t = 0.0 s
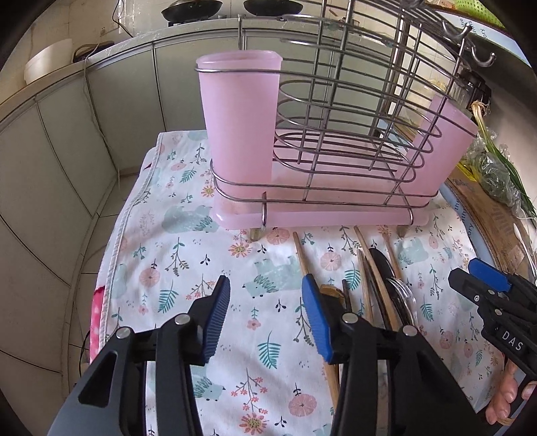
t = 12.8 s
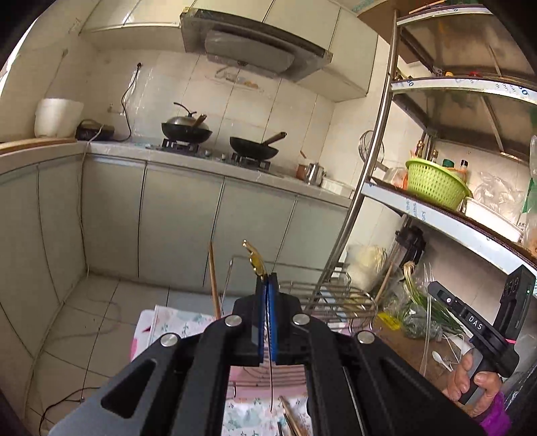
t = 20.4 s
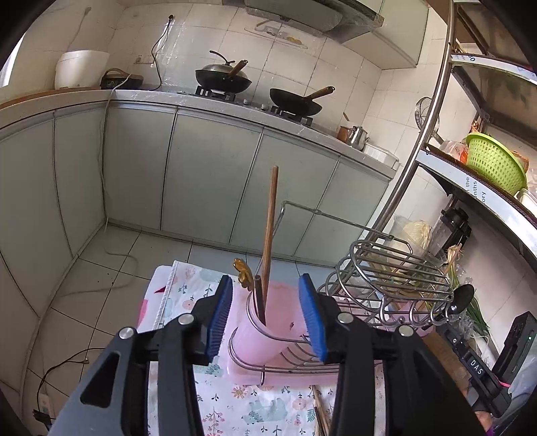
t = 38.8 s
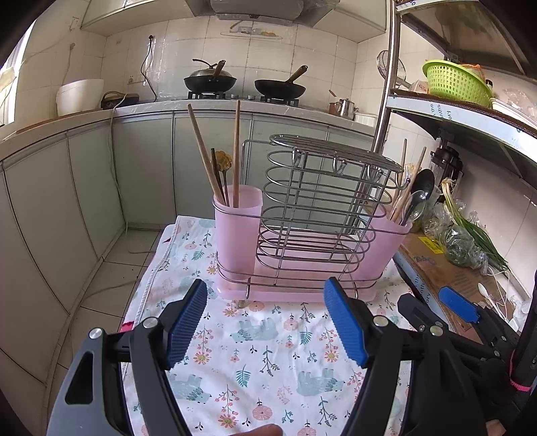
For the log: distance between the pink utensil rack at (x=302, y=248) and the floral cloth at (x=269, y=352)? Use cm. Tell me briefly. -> They're about 19.1 centimeters apart.
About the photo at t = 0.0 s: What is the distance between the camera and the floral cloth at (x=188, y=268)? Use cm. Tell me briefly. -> I'd estimate 18.8 centimeters.
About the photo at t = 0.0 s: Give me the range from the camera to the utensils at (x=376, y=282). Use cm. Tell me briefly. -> 17.4 centimeters from the camera.
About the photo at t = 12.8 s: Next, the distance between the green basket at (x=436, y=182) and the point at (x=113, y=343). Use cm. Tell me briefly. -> Somewhere around 128.4 centimeters.
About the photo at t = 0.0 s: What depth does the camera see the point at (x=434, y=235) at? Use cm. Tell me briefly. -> Looks like 22.9 centimeters.
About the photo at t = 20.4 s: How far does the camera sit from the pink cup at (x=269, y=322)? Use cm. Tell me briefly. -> I'd estimate 16.7 centimeters.
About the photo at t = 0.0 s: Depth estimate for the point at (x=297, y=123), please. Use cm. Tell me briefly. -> It's roughly 13.6 centimeters from the lens.
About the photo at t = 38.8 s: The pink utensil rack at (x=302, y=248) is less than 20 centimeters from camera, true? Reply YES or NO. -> NO
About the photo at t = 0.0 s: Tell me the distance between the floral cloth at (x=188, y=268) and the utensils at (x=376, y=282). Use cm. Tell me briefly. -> I get 18.2 centimeters.
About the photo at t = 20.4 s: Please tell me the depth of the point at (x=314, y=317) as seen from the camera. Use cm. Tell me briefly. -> I'd estimate 8.3 centimeters.
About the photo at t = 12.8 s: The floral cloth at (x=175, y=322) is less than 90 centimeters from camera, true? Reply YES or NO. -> YES
